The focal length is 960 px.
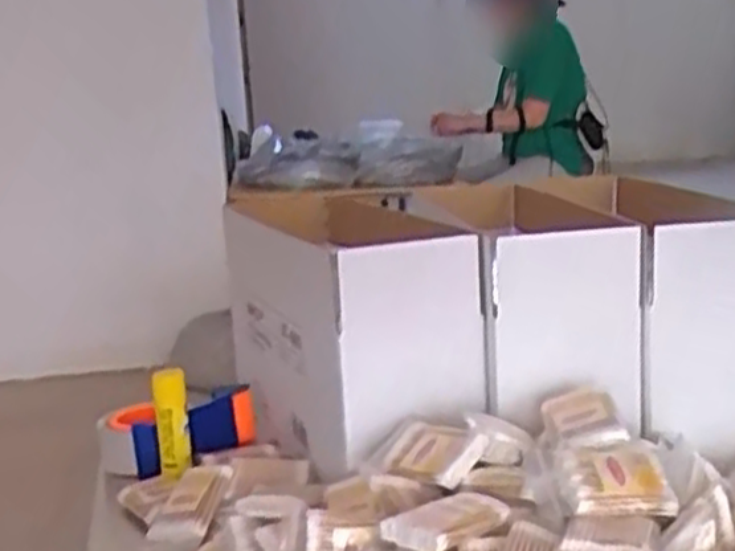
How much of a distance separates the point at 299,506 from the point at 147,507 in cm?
20.1

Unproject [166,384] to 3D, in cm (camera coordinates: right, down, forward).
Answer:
(-19.5, 10.6, 94.5)

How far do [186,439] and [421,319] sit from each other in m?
0.28

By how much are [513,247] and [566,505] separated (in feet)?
0.87

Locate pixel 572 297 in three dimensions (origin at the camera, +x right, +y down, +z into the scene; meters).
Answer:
(0.181, 0.019, 0.842)

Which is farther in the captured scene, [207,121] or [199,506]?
[207,121]

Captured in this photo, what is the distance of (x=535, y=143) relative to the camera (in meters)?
2.76

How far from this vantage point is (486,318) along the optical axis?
821mm

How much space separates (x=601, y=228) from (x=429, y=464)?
24.5 cm

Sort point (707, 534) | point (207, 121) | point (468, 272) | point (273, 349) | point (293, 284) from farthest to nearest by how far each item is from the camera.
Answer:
point (207, 121) → point (273, 349) → point (293, 284) → point (468, 272) → point (707, 534)

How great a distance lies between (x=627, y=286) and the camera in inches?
32.05

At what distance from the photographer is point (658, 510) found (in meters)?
0.64

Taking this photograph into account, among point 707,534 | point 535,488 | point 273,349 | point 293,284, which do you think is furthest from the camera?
point 273,349

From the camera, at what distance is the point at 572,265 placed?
2.723 ft

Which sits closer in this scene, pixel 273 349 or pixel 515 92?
pixel 273 349

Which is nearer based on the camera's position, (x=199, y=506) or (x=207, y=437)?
(x=199, y=506)

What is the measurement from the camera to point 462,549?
624 millimetres

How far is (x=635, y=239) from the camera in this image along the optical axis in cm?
77.6

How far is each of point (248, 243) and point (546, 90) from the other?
71.04 inches

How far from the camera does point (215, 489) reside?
84.0 centimetres

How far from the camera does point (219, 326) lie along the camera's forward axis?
104.94 inches

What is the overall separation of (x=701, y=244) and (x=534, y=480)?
260 millimetres

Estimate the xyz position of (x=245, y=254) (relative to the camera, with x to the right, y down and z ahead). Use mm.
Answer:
(-131, -22, 1042)
